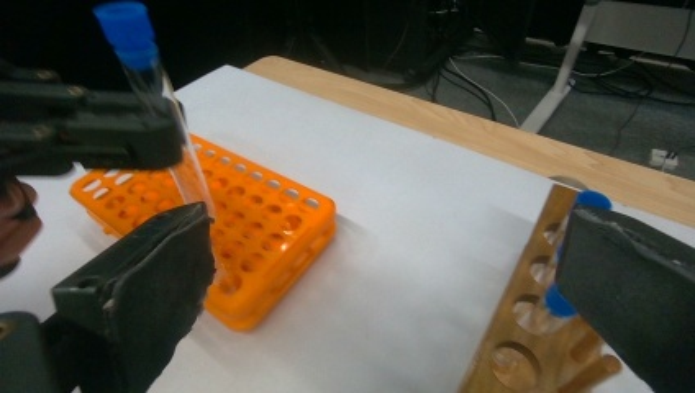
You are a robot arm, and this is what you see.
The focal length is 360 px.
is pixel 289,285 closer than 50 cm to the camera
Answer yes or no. Yes
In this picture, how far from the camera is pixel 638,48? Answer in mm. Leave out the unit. 1310
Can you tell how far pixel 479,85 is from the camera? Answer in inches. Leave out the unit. 66.6
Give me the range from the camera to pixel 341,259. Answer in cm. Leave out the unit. 32.0
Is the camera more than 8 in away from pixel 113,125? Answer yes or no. No
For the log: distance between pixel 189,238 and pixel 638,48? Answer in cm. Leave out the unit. 175.3
